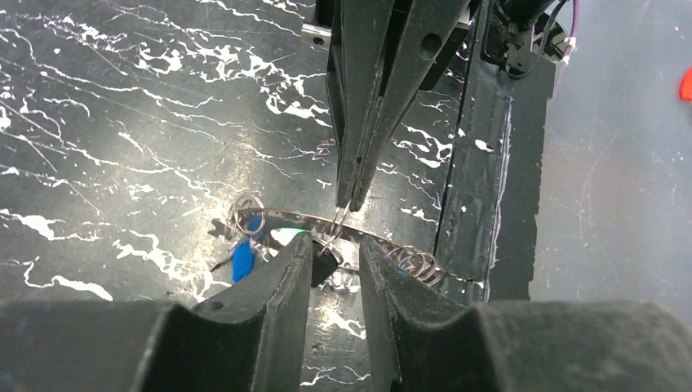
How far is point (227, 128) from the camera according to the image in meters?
0.352

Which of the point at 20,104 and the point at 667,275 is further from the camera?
the point at 667,275

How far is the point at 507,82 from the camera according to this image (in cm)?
47.1

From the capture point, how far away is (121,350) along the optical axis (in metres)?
0.031

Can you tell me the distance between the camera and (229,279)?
31.1cm

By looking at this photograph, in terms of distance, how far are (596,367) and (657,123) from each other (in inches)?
27.12

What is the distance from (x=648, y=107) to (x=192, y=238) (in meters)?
0.667

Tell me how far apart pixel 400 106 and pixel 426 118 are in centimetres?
28.8

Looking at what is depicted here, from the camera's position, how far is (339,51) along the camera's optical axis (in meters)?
0.172

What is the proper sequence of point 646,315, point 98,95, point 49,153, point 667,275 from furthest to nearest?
point 667,275
point 98,95
point 49,153
point 646,315

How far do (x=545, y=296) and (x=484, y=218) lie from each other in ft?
0.354

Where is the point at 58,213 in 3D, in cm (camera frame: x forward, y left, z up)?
(29.2, 23.6, -1.2)

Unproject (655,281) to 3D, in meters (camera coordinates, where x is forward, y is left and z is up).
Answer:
(0.436, -0.395, -0.103)

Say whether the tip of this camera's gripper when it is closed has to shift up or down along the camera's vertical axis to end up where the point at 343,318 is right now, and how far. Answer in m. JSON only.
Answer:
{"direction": "down", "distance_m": 0.092}

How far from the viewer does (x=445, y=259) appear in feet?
1.225

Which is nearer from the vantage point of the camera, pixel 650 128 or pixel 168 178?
pixel 168 178

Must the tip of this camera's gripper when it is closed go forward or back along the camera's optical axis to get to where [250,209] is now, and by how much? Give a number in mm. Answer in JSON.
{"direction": "forward", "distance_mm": 185}

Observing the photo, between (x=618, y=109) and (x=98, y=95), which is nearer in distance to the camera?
(x=98, y=95)

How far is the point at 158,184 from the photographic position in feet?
1.048

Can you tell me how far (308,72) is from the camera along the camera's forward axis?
1.297 ft

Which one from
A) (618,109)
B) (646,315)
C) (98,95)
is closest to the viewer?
(646,315)

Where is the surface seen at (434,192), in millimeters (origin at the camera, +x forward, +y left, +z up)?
(391, -105, 8)

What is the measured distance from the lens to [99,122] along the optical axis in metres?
0.322

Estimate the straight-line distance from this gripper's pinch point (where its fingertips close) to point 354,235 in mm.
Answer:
204

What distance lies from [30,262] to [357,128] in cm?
29.4

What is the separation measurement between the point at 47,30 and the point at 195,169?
19.7cm

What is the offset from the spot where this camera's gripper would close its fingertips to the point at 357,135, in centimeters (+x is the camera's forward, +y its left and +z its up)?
(0.4, -1.0, 4.5)
